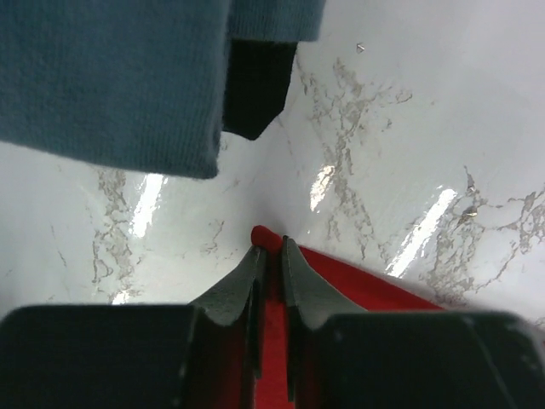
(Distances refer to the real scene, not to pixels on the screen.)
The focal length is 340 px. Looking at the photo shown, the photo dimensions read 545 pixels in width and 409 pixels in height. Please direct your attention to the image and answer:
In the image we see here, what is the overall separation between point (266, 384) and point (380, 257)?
95mm

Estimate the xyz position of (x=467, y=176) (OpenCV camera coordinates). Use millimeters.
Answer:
(83, -13, 144)

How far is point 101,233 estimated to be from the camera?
0.14 meters

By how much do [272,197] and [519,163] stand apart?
0.11 m

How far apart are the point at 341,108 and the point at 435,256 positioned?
3.40 inches

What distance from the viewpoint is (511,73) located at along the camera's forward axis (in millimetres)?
128

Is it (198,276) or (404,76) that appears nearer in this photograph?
(404,76)

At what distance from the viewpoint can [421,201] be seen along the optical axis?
14.8 cm

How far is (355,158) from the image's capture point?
13.8 centimetres

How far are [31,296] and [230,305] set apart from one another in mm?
132

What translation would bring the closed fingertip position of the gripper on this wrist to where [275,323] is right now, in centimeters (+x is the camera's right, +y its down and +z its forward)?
(0.1, 3.8, 1.1)

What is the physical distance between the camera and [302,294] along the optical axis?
86 millimetres

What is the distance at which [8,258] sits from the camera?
14.7 cm

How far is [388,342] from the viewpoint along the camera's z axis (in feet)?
0.11

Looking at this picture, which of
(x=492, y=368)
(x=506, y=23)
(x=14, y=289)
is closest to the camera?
(x=492, y=368)

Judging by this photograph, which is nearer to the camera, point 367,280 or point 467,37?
point 467,37

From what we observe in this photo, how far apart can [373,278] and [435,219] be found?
0.130ft

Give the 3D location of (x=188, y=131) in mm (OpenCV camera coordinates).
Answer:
(-13, -11, 47)

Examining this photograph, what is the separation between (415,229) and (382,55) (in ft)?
0.25

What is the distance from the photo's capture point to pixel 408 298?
165 millimetres

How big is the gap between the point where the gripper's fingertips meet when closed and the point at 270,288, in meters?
0.02

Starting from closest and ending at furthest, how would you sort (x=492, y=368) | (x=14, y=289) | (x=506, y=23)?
(x=492, y=368)
(x=506, y=23)
(x=14, y=289)

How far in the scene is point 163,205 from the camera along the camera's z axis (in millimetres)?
141

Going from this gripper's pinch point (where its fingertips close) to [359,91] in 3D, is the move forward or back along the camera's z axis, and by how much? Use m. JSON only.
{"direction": "back", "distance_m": 0.022}

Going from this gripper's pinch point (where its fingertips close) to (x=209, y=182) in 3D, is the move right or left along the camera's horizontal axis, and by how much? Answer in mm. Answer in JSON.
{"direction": "left", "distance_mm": 26}

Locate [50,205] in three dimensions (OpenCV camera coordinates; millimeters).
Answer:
(-95, 0, 138)

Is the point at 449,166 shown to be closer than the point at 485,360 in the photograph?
No
